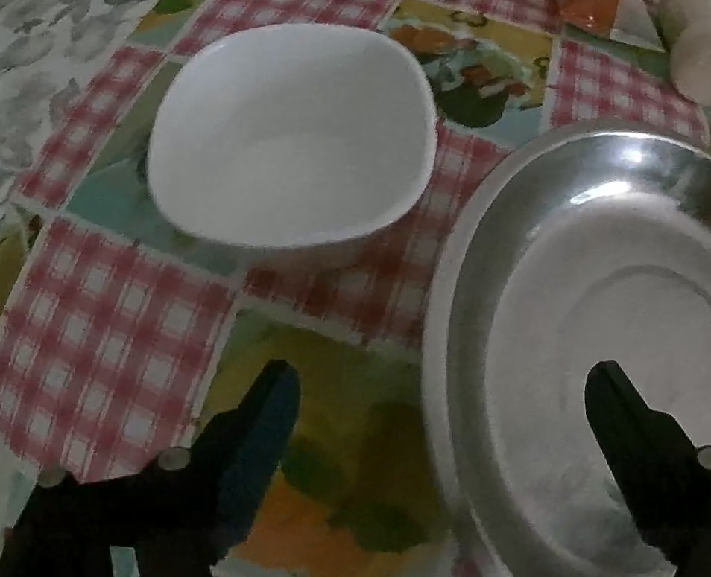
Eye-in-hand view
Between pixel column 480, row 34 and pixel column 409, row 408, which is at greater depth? Pixel column 480, row 34
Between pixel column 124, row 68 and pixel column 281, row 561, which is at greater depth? Pixel column 124, row 68
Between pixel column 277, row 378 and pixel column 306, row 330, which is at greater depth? Pixel column 306, row 330
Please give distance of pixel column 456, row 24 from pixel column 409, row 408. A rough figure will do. About 25 centimetres
